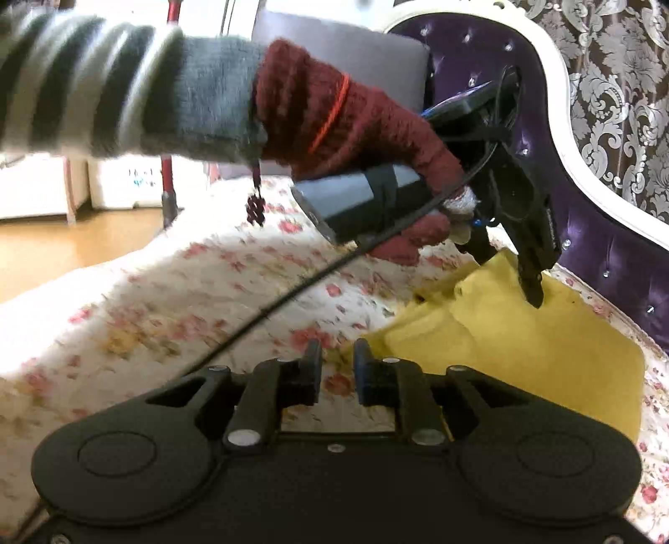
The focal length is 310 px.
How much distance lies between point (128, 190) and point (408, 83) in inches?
45.07

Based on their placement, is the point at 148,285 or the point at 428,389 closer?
the point at 428,389

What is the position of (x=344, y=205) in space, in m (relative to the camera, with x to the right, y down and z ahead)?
(0.003, -0.039, 0.168)

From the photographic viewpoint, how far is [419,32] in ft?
1.733

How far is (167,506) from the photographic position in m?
0.033

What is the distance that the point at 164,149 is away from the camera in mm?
146

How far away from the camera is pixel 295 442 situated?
5.6 centimetres

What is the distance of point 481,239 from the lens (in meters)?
0.248

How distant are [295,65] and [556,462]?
0.185 m

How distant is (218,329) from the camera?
0.170m

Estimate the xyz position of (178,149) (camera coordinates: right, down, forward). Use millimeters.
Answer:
(-89, -71, 147)

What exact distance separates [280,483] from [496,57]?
0.725 meters

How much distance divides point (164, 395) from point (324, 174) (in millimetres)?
140

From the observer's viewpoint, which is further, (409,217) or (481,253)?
(481,253)

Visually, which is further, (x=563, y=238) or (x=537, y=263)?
(x=563, y=238)

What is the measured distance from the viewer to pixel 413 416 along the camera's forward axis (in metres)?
0.063

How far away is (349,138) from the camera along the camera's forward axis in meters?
0.155

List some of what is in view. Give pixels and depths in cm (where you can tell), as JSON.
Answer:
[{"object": "bedspread", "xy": [167, 301], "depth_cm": 18.1}, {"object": "black cable", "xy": [284, 298]}, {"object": "garment", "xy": [522, 347]}]
